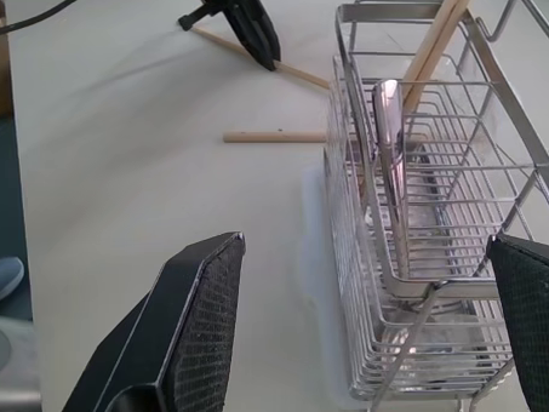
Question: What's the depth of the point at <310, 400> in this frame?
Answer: 27.1 cm

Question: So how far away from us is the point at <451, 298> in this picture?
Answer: 16.9 cm

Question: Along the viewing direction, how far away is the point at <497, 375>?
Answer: 23.9 cm

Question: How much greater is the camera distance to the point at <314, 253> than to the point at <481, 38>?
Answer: 7.6 cm

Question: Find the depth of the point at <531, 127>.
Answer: 21.7 cm

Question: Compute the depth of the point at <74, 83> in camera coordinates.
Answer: 46.2 cm

